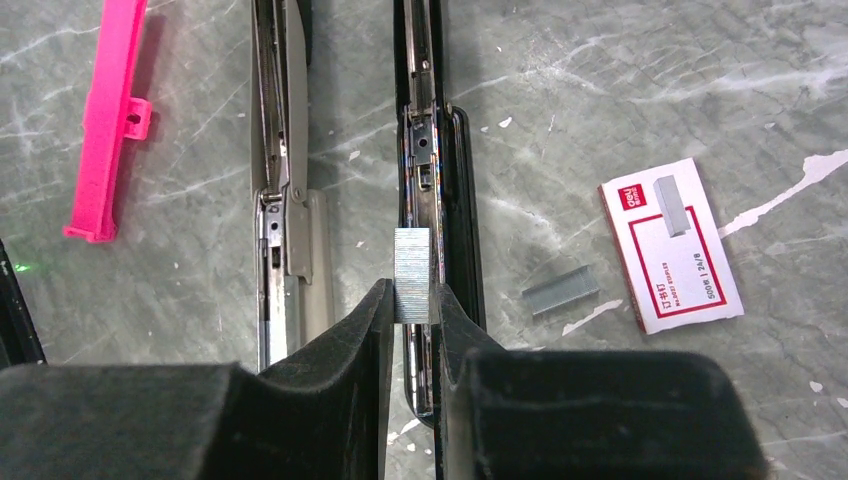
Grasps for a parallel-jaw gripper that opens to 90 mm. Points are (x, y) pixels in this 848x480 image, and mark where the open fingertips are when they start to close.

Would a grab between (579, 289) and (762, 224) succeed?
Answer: Yes

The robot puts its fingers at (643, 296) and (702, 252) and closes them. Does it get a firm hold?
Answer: No

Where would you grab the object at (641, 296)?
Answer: [[593, 264], [739, 229]]

